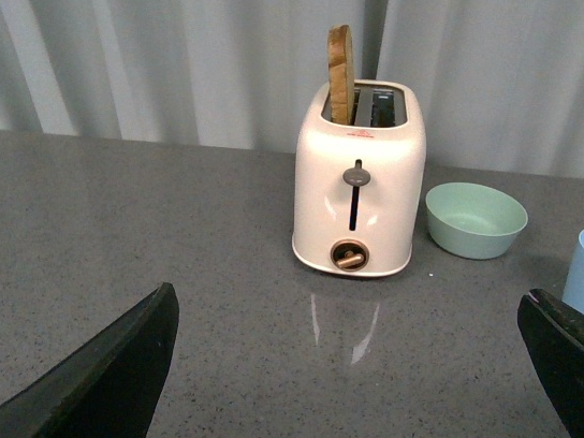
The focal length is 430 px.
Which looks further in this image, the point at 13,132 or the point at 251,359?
the point at 13,132

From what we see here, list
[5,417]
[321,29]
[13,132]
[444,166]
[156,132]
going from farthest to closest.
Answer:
[13,132] > [156,132] > [444,166] > [321,29] > [5,417]

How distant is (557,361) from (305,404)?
0.283m

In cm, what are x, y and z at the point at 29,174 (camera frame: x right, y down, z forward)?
(-41.3, -7.0, 68.4)

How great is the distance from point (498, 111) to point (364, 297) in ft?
1.332

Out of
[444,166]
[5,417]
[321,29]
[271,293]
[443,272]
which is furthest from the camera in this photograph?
[444,166]

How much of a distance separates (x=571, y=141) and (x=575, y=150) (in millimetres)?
20

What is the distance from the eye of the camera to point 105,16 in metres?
0.643

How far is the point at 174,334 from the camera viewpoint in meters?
0.101

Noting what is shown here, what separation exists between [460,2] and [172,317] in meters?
0.629

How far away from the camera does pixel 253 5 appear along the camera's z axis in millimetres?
633

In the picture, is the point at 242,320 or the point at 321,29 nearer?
the point at 242,320

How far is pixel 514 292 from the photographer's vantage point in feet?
1.477

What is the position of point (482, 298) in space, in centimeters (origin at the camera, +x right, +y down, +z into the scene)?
(19.9, 8.4, 44.0)

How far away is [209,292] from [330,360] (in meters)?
0.147

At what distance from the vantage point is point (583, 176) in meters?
0.683

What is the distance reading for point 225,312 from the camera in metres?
0.423

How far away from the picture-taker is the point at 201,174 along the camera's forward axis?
0.682m

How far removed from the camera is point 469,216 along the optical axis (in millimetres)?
563

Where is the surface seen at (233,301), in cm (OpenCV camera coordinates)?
(-5.9, 8.3, 43.8)

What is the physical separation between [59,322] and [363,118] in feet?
1.191

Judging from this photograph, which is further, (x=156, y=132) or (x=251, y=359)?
(x=156, y=132)

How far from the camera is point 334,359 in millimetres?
377
